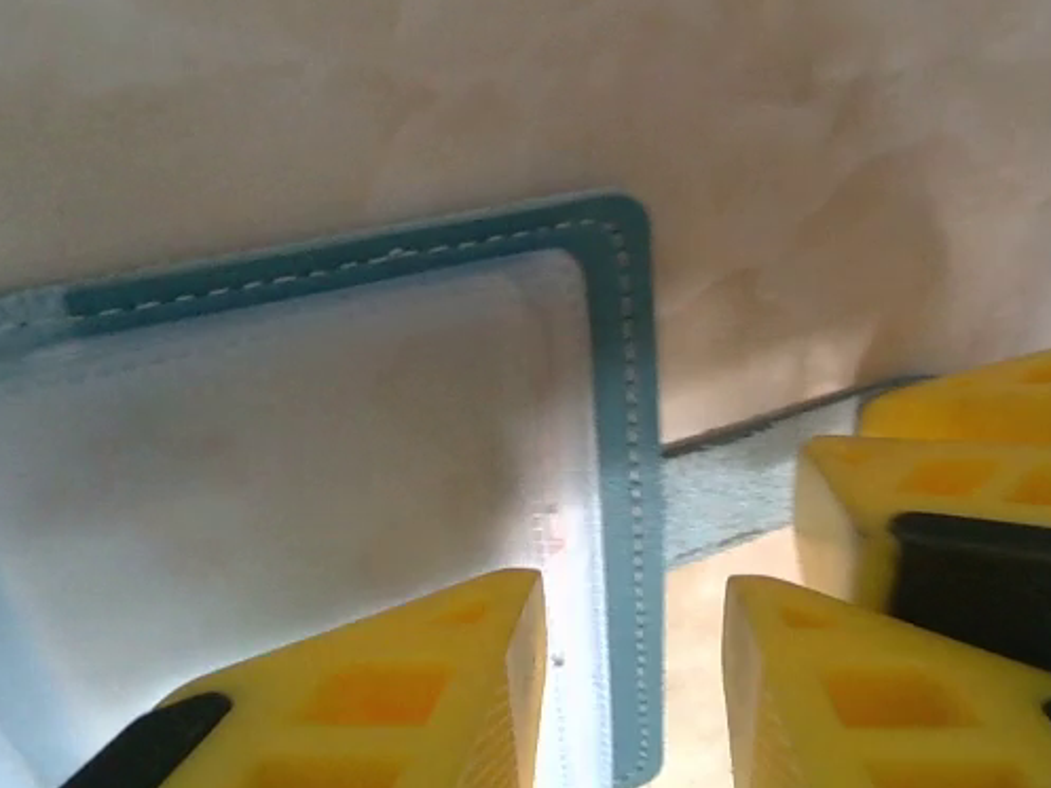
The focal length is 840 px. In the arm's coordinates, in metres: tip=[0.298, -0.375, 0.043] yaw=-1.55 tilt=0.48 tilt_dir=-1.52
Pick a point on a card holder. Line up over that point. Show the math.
Card holder: pixel (282, 408)
Going straight down, the gripper lands at: (559, 501)
Offset right in the image: about -0.032 m
Offset up in the image: about 0.022 m
Image right, in the arm's axes = (cos(yaw), sin(yaw)) = (cos(-1.55), sin(-1.55)) = (0.021, -1.000)
Image up, in the arm's axes = (-sin(yaw), cos(yaw)) = (1.000, 0.021)
Move = offset right * image right + offset up * image up = -0.032 * (0.021, -1.000) + 0.022 * (1.000, 0.021) = (0.021, 0.032) m
New position = tip + move = (0.298, -0.375) + (0.021, 0.032) = (0.319, -0.343) m
Distance to move = sqrt(0.021^2 + 0.032^2) = 0.038 m
Lined up to begin with (within 0.02 m)? 0.038 >= 0.02, so no
